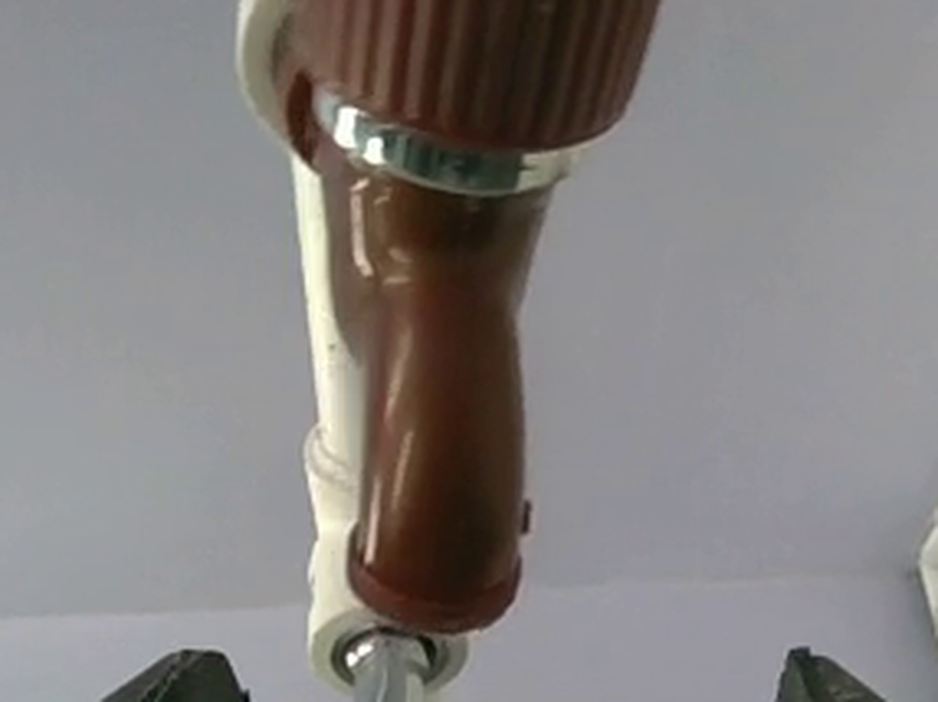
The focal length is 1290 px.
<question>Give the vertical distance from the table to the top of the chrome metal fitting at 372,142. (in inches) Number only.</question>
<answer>14.6</answer>
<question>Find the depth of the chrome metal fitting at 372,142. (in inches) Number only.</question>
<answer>4.9</answer>
